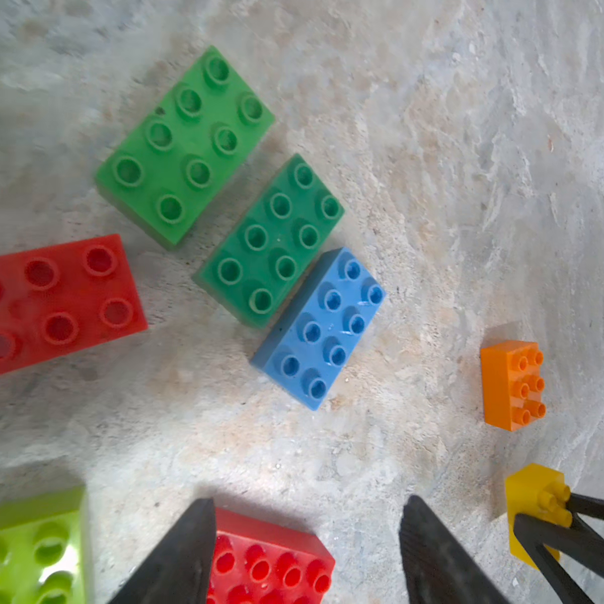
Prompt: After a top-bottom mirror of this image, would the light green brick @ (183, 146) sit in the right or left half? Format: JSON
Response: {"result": "left"}

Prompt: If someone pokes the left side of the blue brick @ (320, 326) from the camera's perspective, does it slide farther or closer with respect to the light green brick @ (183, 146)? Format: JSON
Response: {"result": "farther"}

